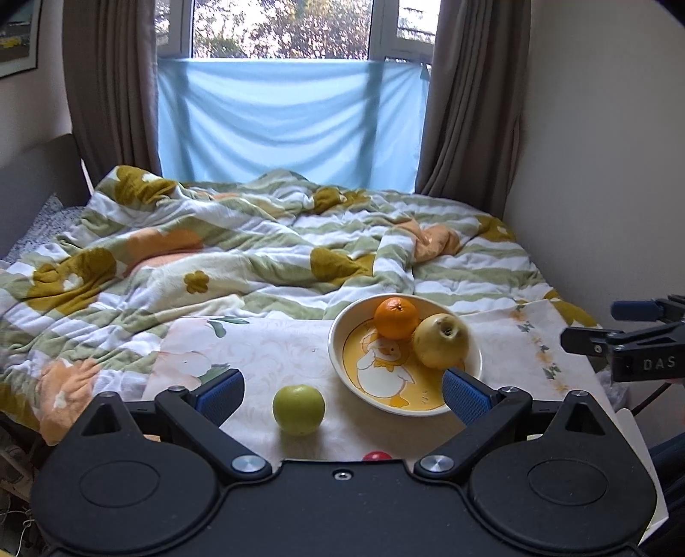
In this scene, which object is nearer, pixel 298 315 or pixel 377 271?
pixel 298 315

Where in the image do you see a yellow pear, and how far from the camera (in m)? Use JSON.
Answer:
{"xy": [441, 346], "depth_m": 0.359}

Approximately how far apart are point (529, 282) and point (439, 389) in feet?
2.331

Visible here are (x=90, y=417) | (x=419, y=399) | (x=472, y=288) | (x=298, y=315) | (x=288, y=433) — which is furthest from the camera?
(x=472, y=288)

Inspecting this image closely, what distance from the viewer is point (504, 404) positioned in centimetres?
8.5

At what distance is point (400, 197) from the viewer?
4.173 ft

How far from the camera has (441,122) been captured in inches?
48.24

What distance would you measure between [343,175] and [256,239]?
792 millimetres

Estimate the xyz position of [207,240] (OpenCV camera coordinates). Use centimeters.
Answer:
(-39.7, -17.1, 87.0)

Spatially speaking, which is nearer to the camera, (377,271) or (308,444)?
(308,444)

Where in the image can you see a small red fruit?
(376,455)

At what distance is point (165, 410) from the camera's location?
0.254ft

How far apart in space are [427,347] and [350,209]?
0.852 meters

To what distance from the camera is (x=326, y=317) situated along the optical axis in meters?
0.675

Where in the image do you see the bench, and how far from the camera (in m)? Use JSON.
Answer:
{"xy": [266, 351], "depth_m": 0.400}

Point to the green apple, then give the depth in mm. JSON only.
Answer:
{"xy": [299, 408], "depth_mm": 295}

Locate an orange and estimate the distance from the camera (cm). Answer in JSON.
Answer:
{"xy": [397, 318], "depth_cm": 39.9}

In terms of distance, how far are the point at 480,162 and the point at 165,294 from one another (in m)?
1.402

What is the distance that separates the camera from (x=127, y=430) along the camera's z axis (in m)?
0.064

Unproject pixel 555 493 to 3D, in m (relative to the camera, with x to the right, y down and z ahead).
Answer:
(0.042, 0.038, 0.044)

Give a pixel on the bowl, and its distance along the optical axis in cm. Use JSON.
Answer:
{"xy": [342, 360], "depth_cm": 38.4}

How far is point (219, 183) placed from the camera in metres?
1.253

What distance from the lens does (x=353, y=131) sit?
1.376 metres
